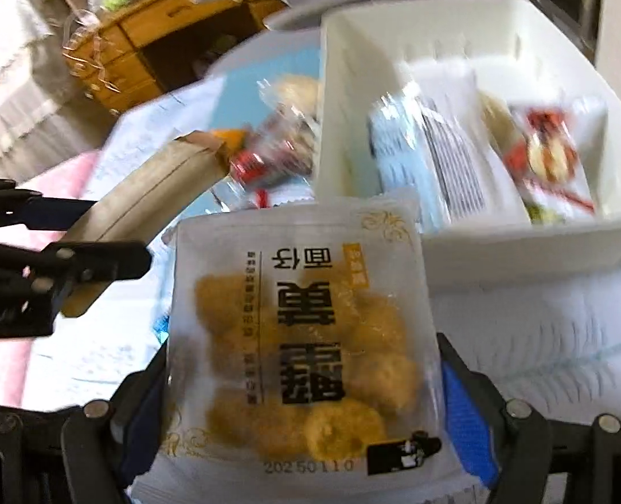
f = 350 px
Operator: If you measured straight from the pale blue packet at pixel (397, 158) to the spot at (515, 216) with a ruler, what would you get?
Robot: 0.098m
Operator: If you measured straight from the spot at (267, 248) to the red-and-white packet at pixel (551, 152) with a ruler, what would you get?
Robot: 0.225m
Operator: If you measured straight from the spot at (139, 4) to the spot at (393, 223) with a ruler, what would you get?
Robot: 1.360m
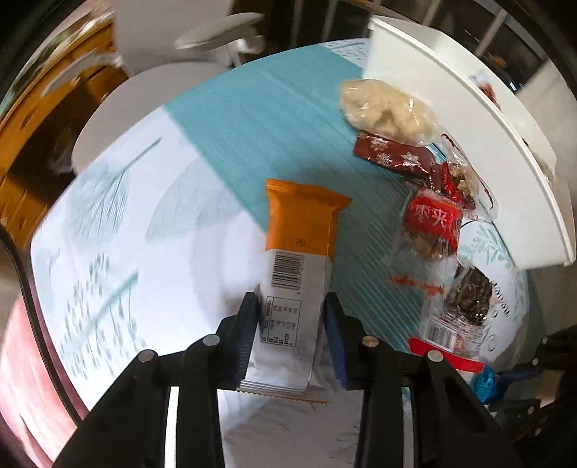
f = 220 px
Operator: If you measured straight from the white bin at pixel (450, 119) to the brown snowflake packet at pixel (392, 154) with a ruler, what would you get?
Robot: 0.124m
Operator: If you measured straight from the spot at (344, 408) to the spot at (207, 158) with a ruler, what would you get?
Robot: 0.182m
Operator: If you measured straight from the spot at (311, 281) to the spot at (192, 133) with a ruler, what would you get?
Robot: 0.137m
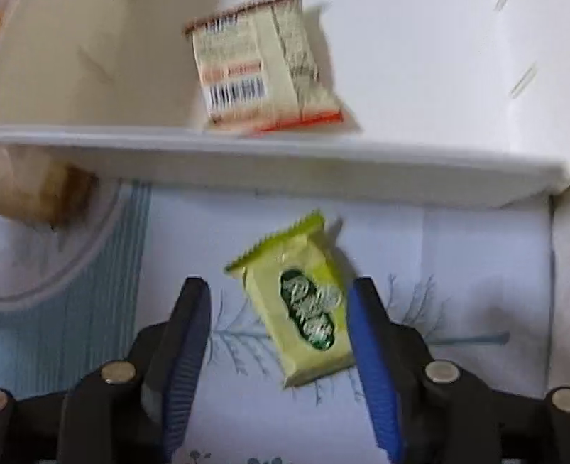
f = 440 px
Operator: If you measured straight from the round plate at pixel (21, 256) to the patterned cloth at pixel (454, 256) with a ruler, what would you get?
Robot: 0.238m
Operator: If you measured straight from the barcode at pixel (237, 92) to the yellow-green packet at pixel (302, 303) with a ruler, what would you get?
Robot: 0.105m
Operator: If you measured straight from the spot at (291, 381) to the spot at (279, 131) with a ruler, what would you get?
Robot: 0.119m
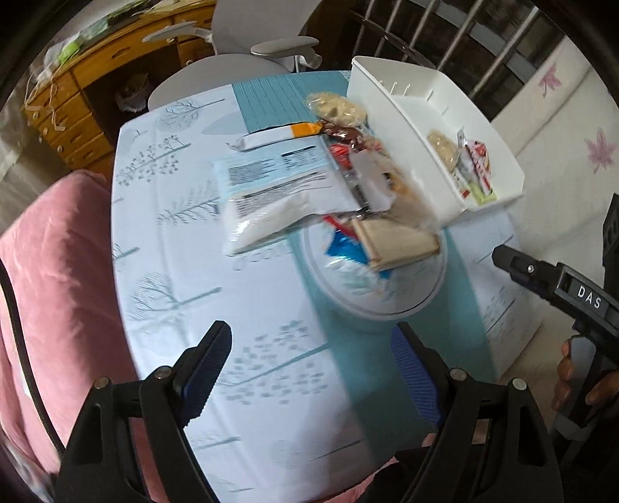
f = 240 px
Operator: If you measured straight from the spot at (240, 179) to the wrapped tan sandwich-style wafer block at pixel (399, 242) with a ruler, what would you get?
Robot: 0.194m
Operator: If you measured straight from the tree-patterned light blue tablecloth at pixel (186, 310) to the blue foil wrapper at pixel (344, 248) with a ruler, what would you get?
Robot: 0.189m
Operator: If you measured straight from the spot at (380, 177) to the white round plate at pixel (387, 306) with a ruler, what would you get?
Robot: 0.146m
